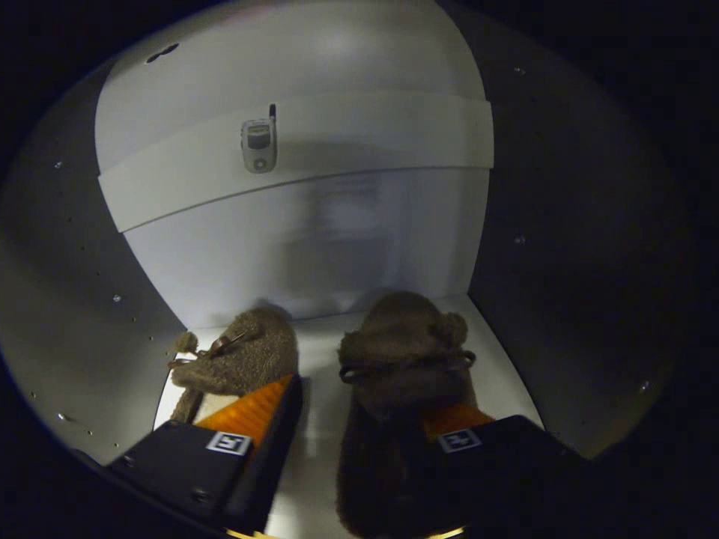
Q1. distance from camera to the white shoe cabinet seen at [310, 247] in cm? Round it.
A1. ~20 cm

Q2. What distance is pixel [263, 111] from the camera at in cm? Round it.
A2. ~13 cm

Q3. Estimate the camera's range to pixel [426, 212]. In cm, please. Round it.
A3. ~20 cm

